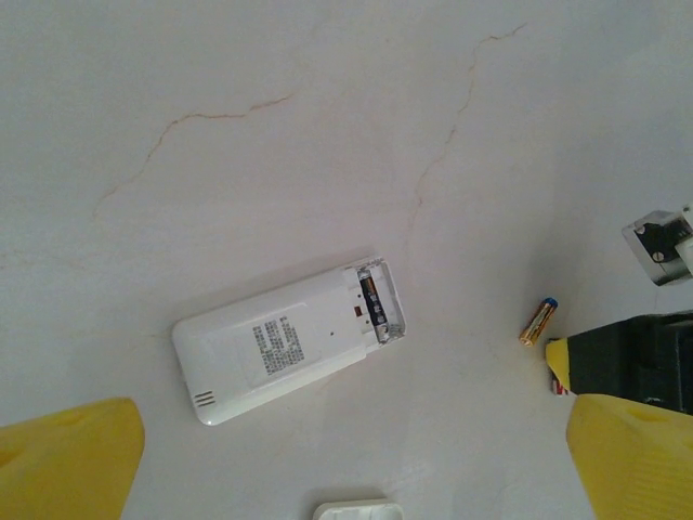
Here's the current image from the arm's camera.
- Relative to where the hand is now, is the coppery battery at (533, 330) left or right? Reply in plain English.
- Relative to the gripper, the coppery battery at (533, 330) is on the right.
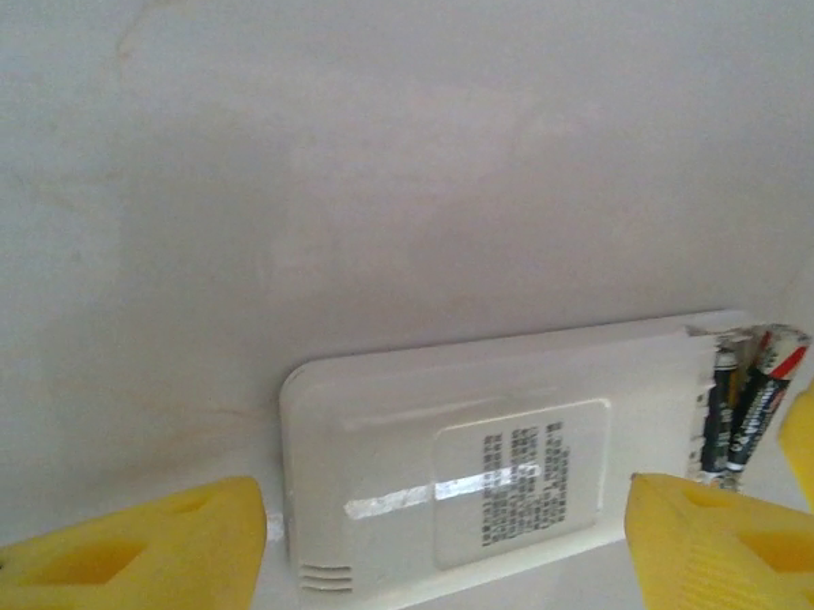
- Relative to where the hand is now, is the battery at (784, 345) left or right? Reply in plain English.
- Relative to the gripper, the battery at (784, 345) is on the right.
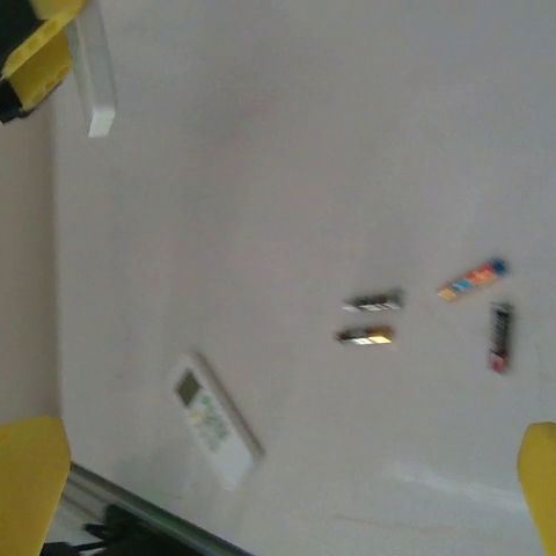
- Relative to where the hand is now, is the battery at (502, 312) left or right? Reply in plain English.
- Relative to the gripper, the battery at (502, 312) is on the right.
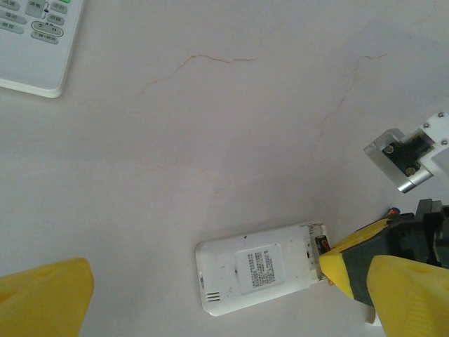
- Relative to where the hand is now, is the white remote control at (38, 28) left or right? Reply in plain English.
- Relative to the gripper, the white remote control at (38, 28) is on the left.
